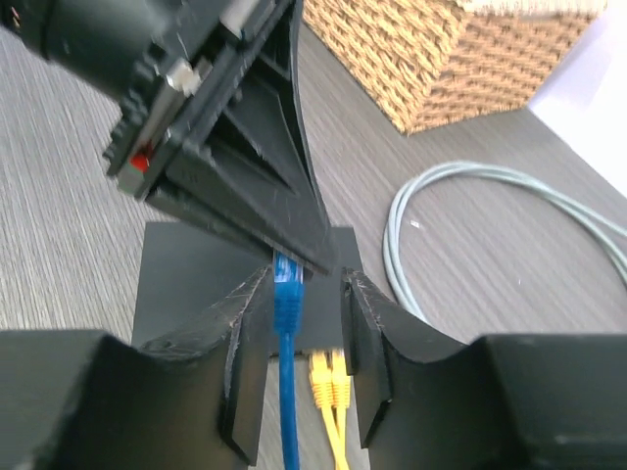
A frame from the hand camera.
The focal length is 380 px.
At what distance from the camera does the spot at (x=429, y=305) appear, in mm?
318 millimeters
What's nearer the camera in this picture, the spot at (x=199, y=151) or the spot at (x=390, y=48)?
The spot at (x=199, y=151)
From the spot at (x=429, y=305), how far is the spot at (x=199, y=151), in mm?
250 millimeters
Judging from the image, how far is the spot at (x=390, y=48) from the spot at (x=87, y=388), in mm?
465 millimeters
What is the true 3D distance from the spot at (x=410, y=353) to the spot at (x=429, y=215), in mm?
329 millimeters
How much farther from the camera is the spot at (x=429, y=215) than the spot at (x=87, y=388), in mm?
347 millimeters
